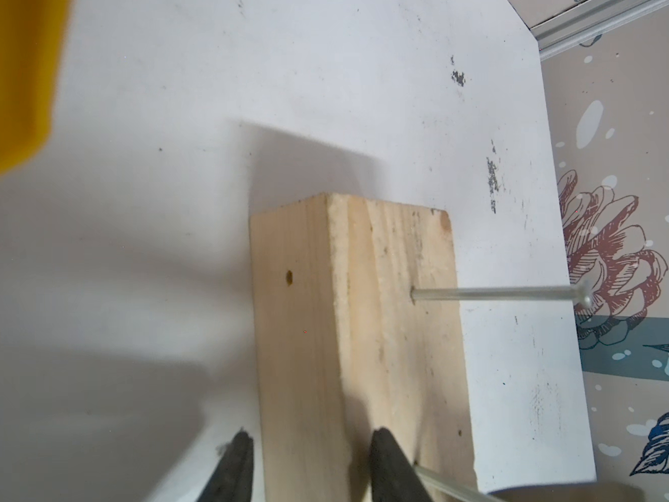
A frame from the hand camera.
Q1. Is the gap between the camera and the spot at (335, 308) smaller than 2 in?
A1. No.

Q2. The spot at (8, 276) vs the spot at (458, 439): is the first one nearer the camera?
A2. Yes.

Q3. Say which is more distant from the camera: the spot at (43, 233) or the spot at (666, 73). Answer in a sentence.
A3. Of the spot at (43, 233) and the spot at (666, 73), the one with the larger depth is the spot at (666, 73).

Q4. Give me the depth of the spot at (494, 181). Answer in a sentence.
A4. The distance between the camera and the spot at (494, 181) comes out to 13.0 in.

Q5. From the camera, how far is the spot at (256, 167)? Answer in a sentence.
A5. The depth of the spot at (256, 167) is 4.9 in.

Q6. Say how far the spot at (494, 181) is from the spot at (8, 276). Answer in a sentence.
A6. The Euclidean distance from the spot at (494, 181) to the spot at (8, 276) measures 13.7 in.

